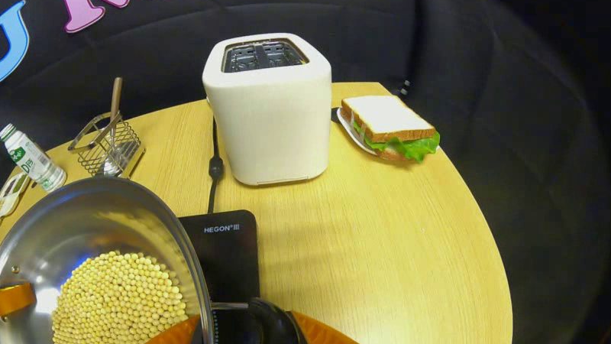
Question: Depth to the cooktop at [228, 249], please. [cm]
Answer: Seen from the camera, the cooktop at [228, 249] lies at a depth of 19.3 centimeters.

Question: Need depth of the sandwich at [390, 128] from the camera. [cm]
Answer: The distance from the camera to the sandwich at [390, 128] is 30.9 centimeters.

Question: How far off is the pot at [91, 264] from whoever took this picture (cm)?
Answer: In this image, the depth of the pot at [91, 264] is roughly 14.8 centimeters.

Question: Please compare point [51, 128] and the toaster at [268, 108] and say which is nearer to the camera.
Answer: Depth-wise, of point [51, 128] and the toaster at [268, 108], the nearer is the toaster at [268, 108].

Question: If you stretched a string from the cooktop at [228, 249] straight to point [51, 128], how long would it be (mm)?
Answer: The real-world distance between the cooktop at [228, 249] and point [51, 128] is approximately 808 millimeters.

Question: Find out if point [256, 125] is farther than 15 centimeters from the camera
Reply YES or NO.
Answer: YES.

